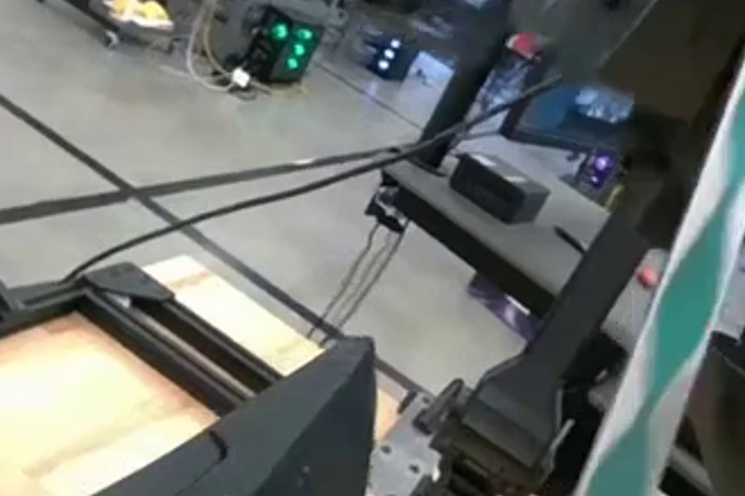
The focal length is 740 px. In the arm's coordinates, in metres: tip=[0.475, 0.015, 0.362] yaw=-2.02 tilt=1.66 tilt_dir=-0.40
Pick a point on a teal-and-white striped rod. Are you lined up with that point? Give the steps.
Teal-and-white striped rod: pixel (703, 243)
Going straight down, the gripper lands at: (526, 357)
Offset right in the picture ~ 0.006 m
Offset up in the picture ~ -0.016 m, ignoring height (the point only appears above the landing spot because of the viewpoint)
Picture right, in the arm's axes = (cos(yaw), sin(yaw)) = (cos(-2.02), sin(-2.02)) = (-0.434, -0.901)
Picture up, in the arm's axes = (-sin(yaw), cos(yaw)) = (0.901, -0.434)
Move = offset right * picture right + offset up * picture up = 0.006 * (-0.434, -0.901) + (-0.016) * (0.901, -0.434) = (-0.017, 0.002) m
Goal = tip + move = (0.475, 0.015) + (-0.017, 0.002) = (0.458, 0.017) m
Distance to move = sqrt((-0.017)**2 + 0.002**2) = 0.017 m
Lined up (within 0.02 m)? 0.017 < 0.02, so yes
